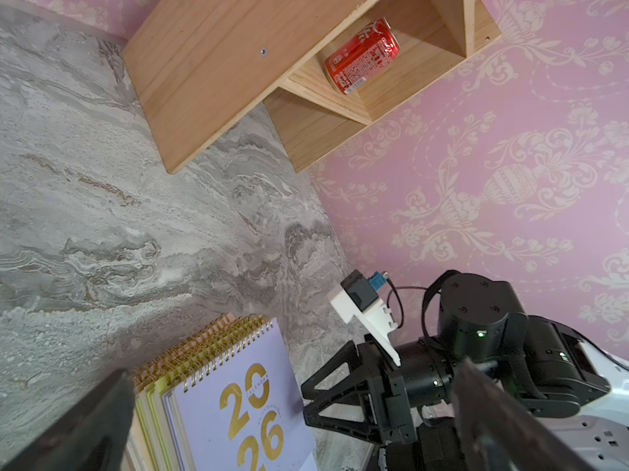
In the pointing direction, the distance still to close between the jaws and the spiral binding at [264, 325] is 19.4 cm.
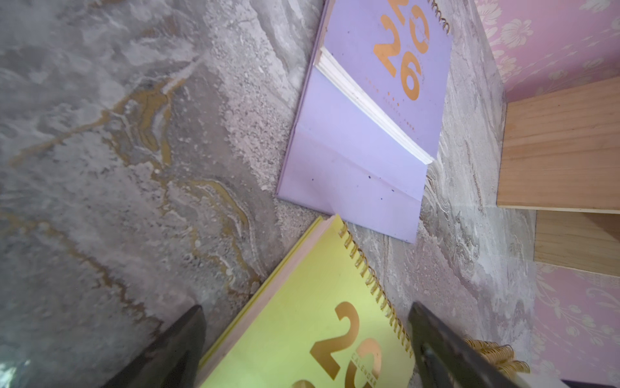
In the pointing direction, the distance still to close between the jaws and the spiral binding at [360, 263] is 4.7 cm.
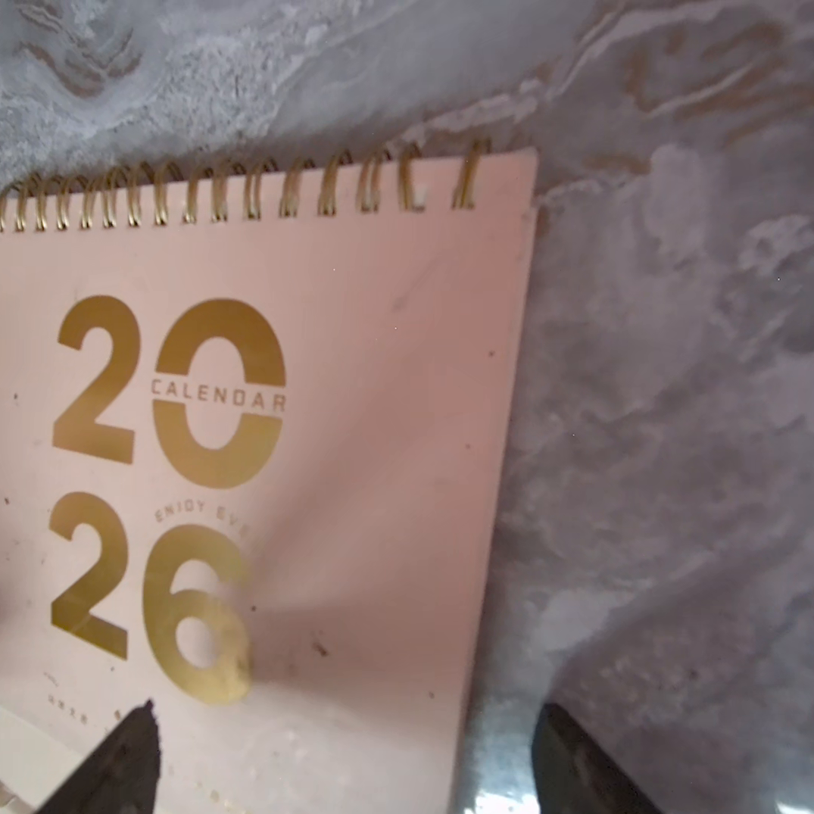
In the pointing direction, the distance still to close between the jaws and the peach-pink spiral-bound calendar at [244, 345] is 3.8 cm.
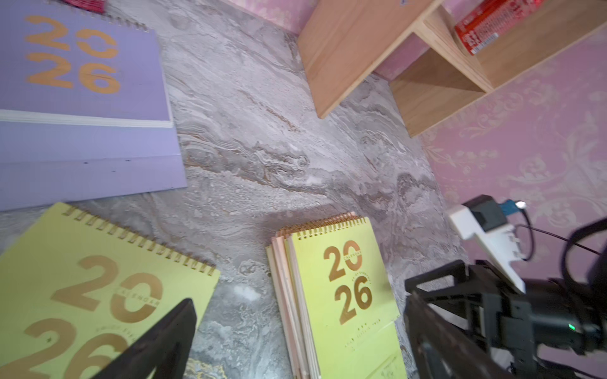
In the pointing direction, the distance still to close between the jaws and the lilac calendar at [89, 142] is 14.4 cm.
